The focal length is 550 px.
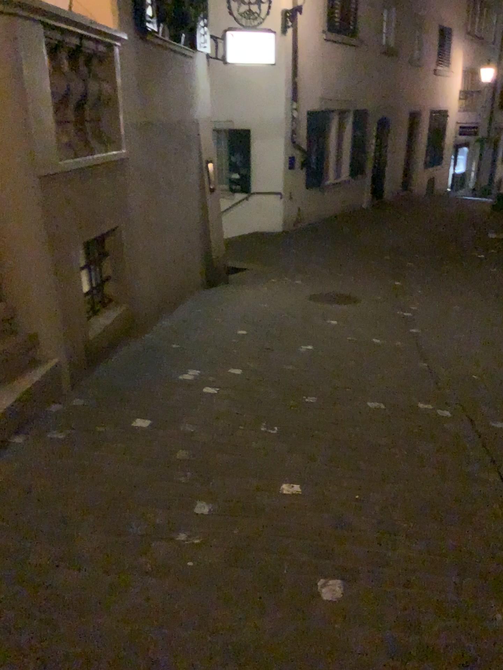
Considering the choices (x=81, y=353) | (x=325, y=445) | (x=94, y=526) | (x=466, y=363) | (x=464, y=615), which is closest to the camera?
(x=464, y=615)

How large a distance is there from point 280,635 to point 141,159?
4.19 metres

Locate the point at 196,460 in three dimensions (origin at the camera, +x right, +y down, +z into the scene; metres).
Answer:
(-0.28, 0.68, 2.85)

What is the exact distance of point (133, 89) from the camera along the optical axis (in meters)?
4.70

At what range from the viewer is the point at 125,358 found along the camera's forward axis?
14.3 feet

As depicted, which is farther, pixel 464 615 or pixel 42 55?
pixel 42 55

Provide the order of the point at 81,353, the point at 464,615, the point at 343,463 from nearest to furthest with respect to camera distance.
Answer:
the point at 464,615
the point at 343,463
the point at 81,353

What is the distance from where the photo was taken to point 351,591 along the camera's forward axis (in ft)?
6.47

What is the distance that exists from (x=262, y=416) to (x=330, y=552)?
1318 millimetres

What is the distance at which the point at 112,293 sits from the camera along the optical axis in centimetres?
473

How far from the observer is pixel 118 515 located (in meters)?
2.35

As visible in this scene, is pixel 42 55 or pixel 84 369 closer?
pixel 42 55

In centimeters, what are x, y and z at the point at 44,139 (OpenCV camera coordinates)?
(-119, -110, 321)

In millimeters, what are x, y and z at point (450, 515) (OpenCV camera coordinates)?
(893, 839, 2471)

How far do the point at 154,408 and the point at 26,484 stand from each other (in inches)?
40.1

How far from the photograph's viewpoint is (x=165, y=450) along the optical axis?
294 cm

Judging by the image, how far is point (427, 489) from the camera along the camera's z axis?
8.79 feet

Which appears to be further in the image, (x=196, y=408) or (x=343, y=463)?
(x=196, y=408)

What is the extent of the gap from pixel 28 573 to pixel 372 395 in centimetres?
254

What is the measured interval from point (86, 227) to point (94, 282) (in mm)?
664

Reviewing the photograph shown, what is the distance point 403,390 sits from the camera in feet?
13.1

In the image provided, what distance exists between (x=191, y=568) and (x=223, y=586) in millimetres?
151

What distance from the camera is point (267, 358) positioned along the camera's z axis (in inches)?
178
